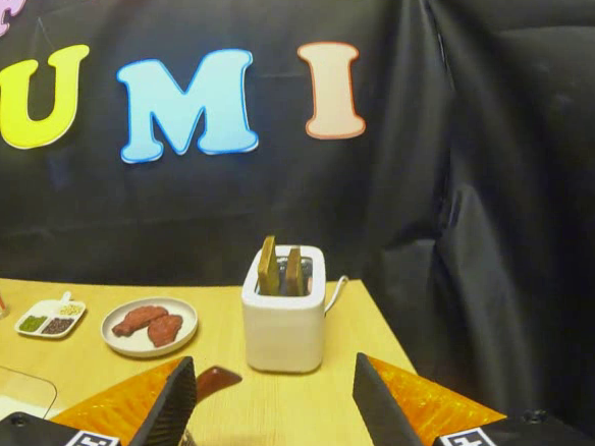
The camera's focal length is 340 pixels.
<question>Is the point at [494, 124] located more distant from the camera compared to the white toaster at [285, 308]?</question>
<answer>yes</answer>
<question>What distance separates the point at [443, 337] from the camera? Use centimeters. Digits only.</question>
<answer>82.9</answer>
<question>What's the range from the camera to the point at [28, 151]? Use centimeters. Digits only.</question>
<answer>67.8</answer>
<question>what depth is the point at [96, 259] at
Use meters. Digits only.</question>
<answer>0.789</answer>
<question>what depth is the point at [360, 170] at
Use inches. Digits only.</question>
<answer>35.2</answer>
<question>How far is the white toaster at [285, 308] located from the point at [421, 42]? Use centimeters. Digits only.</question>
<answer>94.6</answer>
